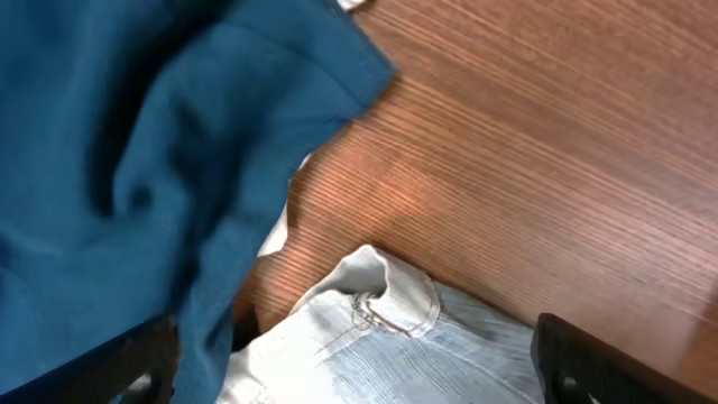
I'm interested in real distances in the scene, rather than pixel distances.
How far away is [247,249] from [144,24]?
91 millimetres

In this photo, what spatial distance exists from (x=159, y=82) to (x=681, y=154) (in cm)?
22.6

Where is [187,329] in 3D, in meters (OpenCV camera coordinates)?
(-0.080, 0.059, 0.168)

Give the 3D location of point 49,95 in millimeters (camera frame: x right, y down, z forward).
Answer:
(-100, -34, 116)

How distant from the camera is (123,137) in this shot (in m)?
0.121

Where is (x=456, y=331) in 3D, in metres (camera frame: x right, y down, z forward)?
(0.048, 0.065, 0.183)

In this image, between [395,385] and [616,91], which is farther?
[395,385]

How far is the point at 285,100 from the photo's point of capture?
0.149 meters

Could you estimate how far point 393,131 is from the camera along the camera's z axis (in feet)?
0.552

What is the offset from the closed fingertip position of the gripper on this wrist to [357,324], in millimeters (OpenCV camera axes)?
(0, 26, 84)

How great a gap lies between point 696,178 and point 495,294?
0.111m

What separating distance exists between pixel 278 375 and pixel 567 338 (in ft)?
0.506

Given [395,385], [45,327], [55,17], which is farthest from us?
[395,385]

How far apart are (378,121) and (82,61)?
4.30 inches

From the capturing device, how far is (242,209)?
0.162m

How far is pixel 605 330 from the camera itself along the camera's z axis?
7.71 inches

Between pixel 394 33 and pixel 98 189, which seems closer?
pixel 98 189

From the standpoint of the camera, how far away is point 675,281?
18.8 centimetres

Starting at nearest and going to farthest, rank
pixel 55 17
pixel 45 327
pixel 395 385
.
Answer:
pixel 55 17, pixel 45 327, pixel 395 385

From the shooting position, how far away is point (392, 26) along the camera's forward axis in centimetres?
15.7

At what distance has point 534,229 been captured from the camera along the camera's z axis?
18.1cm

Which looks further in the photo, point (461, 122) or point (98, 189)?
point (461, 122)

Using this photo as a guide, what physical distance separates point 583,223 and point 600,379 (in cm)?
13.0

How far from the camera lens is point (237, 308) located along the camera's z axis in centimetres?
19.1

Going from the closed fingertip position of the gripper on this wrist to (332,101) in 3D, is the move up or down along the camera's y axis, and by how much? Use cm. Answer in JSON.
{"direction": "up", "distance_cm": 7.5}

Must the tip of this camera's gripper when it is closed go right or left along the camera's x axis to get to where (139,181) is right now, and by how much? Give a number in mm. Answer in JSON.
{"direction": "left", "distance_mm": 76}

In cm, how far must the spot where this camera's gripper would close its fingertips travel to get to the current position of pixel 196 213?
8.9
